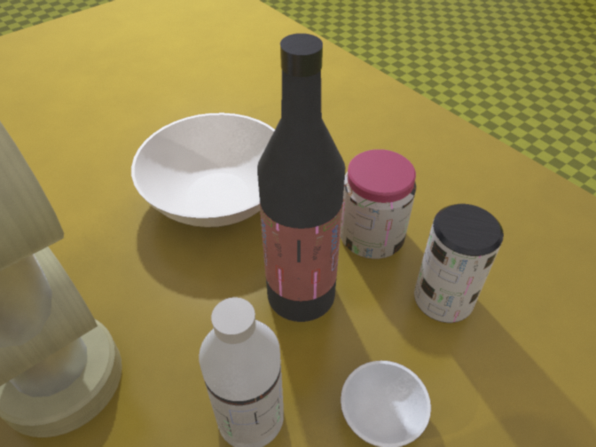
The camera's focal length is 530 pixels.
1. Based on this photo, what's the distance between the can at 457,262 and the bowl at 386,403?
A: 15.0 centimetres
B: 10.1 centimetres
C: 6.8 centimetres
A
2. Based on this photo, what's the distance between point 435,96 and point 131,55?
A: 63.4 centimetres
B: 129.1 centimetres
B
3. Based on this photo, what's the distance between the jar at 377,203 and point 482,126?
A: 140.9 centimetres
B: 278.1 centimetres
A
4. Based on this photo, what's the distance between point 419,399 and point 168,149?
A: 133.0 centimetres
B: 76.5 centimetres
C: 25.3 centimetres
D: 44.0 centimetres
D
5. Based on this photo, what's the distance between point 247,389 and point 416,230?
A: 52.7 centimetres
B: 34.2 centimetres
B
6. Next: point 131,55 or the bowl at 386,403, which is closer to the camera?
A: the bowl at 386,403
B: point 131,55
A
